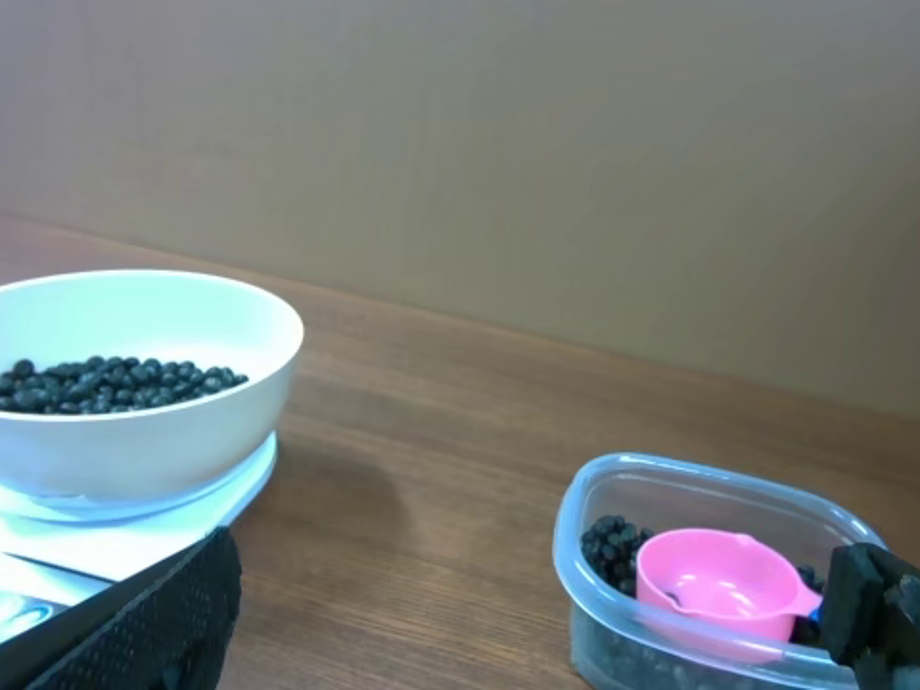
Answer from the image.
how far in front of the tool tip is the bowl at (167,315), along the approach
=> The remaining forward travel before the fingers are even with the bowl at (167,315) is 28.0 centimeters.
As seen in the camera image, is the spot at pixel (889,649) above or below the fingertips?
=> In the camera image, the spot at pixel (889,649) is below the fingertips.
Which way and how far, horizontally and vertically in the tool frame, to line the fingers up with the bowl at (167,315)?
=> Aligning the claw with the bowl at (167,315) in the gripper's frame takes 23.2 centimeters to the left and 7.0 centimeters down.
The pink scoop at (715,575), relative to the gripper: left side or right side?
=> To center on the pink scoop at (715,575), the arm must translate right.
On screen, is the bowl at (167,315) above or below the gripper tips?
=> The bowl at (167,315) appears above the gripper tips in the shot.
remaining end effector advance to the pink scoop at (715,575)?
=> To be level with the pink scoop at (715,575), the gripper must still advance 16.3 centimeters.
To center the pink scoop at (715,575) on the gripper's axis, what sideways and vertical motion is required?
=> Aligning the claw with the pink scoop at (715,575) in the gripper's own frame takes 8.6 centimeters to the right and 16.3 centimeters down.
